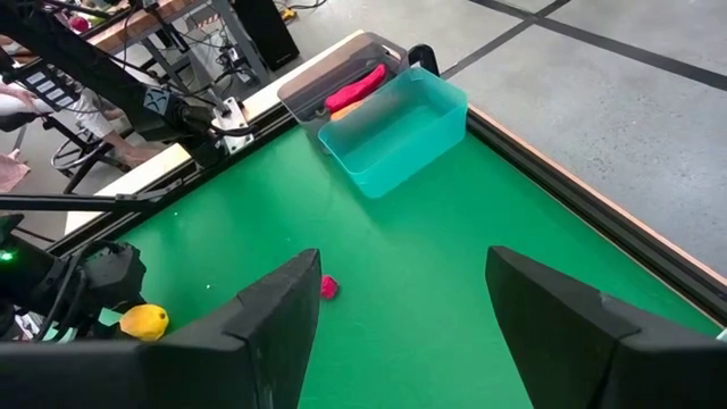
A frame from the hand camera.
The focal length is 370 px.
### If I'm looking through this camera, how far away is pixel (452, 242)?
About 43.9 cm

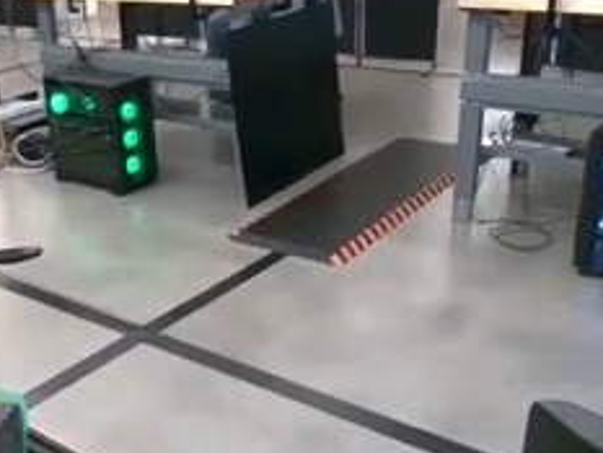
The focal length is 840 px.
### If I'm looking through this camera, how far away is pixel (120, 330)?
About 266.3 cm

